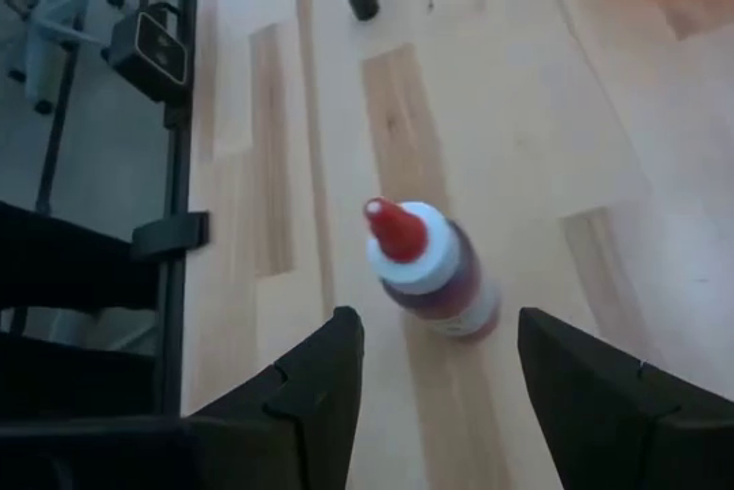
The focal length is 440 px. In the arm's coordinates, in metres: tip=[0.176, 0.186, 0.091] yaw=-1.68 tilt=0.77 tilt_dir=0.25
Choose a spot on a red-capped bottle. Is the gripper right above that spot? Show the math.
Red-capped bottle: at (428, 270)
Where the gripper would land: (495, 363)
Error right in the picture ≈ -0.009 m
Error up in the picture ≈ 0.021 m
Picture right, in the arm's axes = (cos(yaw), sin(yaw)) = (cos(-1.68), sin(-1.68)) = (-0.109, -0.994)
Picture up, in the arm's axes = (-sin(yaw), cos(yaw)) = (0.994, -0.109)
Move = error right · picture right + error up · picture up = -0.009 · (-0.109, -0.994) + 0.021 · (0.994, -0.109) = (0.022, 0.007) m
Target = tip + move = (0.176, 0.186) + (0.022, 0.007) = (0.198, 0.193) m
Length of the move = √(0.022² + 0.007²) = 0.023 m
Lined up (within 0.02 m)? 0.023 ≥ 0.02, so no
